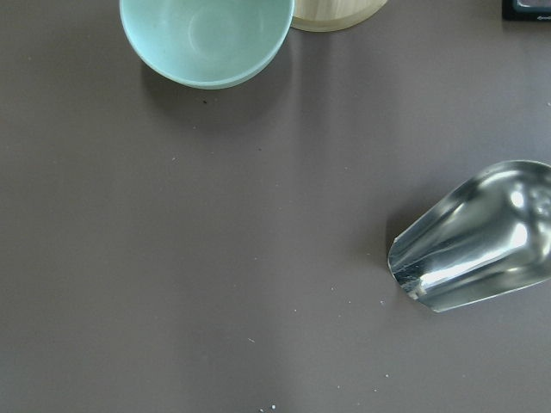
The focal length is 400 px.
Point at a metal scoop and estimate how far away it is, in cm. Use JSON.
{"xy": [479, 247], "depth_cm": 32.1}
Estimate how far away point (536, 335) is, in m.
0.34
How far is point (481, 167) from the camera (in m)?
0.34
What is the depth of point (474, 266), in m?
0.32
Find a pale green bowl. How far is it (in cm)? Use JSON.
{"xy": [201, 43], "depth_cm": 35.2}
